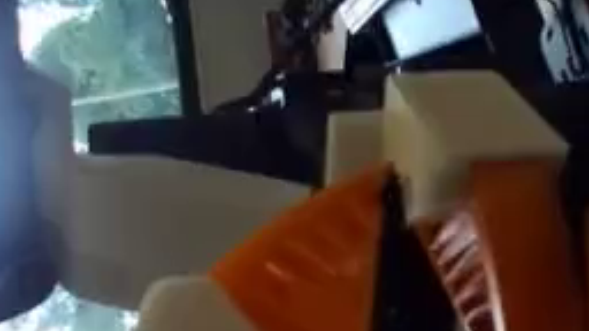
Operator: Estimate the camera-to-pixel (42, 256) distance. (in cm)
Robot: I'd estimate 31.4 centimeters.
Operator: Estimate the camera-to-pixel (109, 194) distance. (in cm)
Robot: I'd estimate 30.6 centimeters.
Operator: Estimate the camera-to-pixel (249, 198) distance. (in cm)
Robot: I'd estimate 29.3 centimeters.
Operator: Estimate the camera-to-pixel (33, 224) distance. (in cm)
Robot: I'd estimate 31.2 centimeters.
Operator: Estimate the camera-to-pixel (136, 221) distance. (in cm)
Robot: I'd estimate 30.3 centimeters.
